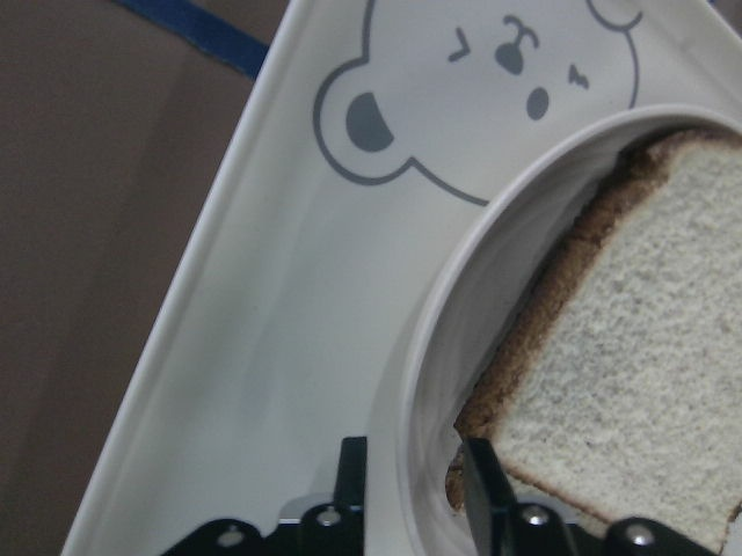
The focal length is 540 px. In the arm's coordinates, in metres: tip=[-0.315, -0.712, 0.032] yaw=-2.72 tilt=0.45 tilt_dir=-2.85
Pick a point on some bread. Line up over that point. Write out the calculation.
Bread: at (606, 402)
Going straight down, the gripper lands at: (399, 457)
Error right in the image: about 0.062 m
Error up in the image: about 0.015 m
Image right, in the arm's axes = (cos(yaw), sin(yaw)) = (cos(-2.72), sin(-2.72)) = (-0.912, -0.409)
Image up, in the arm's axes = (-sin(yaw), cos(yaw)) = (0.409, -0.912)
Move = error right * image right + error up * image up = 0.062 * (-0.912, -0.409) + 0.015 * (0.409, -0.912) = (-0.050, -0.039) m
Goal = tip + move = (-0.315, -0.712) + (-0.050, -0.039) = (-0.365, -0.751) m
Distance to move = sqrt((-0.050)^2 + (-0.039)^2) = 0.063 m
Already lined up (within 0.02 m)? 0.063 >= 0.02, so no
